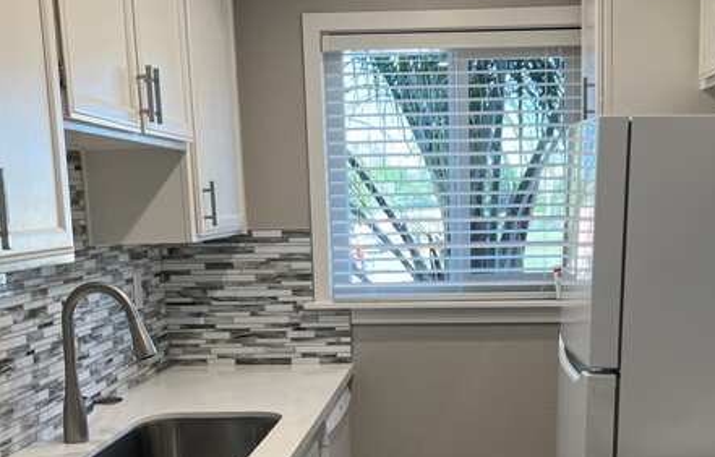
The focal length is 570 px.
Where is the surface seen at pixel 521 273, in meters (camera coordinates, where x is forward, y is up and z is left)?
(2.20, -0.17, -0.65)

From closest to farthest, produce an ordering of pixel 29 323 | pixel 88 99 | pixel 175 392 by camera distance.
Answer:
1. pixel 88 99
2. pixel 29 323
3. pixel 175 392

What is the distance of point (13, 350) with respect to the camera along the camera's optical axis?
147 centimetres

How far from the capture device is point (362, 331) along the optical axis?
2218 mm

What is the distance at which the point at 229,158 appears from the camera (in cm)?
203

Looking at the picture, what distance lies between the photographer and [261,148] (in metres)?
2.18

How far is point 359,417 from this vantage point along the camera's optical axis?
2.25m

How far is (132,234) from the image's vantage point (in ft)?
5.71

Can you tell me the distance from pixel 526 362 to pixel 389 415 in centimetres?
57

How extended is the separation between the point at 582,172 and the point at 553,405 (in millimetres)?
1150

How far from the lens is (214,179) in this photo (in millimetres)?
1895

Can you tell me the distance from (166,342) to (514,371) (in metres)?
1.36

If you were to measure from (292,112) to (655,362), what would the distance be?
1489 mm

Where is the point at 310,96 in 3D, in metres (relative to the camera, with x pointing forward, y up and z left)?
(2.15, 0.50, 0.17)

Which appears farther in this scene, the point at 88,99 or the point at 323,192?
the point at 323,192

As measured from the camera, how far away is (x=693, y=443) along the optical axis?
1281mm

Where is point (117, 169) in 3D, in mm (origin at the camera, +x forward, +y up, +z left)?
(1748, 180, 715)

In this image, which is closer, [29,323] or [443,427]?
[29,323]

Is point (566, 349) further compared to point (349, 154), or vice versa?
point (349, 154)

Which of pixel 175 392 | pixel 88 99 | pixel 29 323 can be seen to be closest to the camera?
pixel 88 99

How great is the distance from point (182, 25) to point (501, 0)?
1121 mm

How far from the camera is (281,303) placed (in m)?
2.24

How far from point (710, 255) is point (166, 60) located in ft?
4.81
